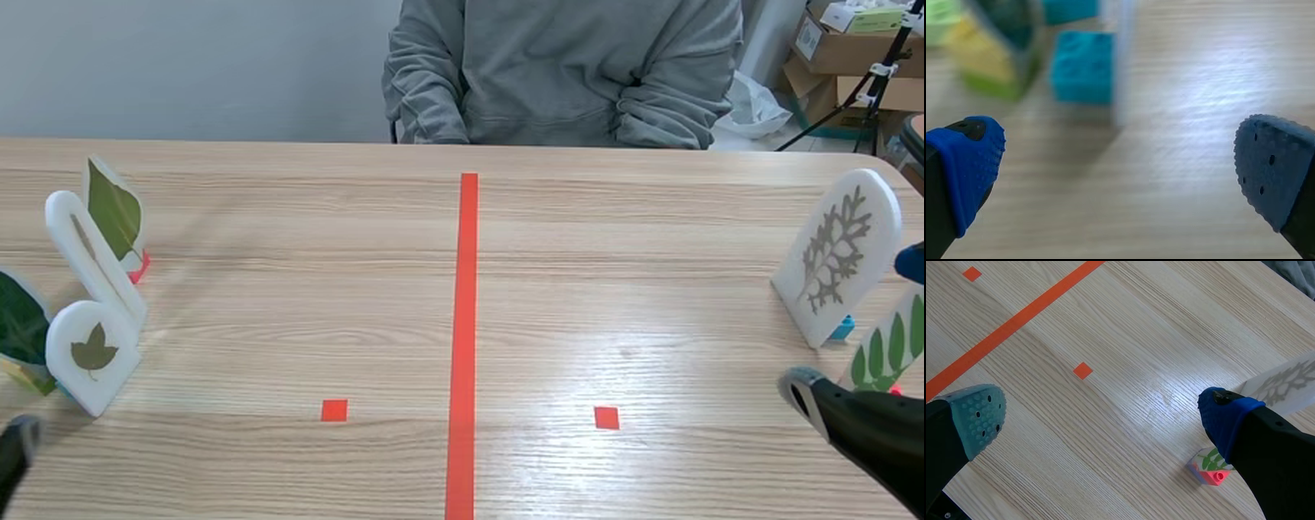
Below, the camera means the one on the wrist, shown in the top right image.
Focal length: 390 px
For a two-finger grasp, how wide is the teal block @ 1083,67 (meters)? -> 0.031
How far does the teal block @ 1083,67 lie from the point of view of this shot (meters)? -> 0.195
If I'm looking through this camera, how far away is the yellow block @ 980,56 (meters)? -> 0.187
